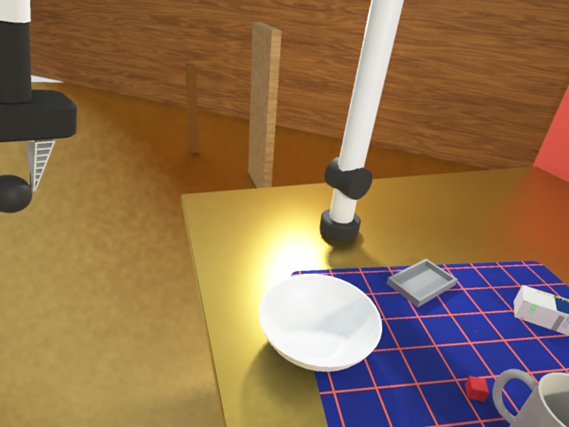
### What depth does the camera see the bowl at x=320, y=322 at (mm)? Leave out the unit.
599

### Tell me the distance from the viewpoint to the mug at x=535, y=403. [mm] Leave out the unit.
395

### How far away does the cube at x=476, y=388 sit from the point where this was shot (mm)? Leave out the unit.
498

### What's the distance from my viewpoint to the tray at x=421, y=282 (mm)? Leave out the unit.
703

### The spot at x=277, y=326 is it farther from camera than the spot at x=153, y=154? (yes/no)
No

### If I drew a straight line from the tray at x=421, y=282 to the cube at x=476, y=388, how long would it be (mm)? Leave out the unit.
229

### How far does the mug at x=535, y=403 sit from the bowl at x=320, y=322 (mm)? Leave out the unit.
290

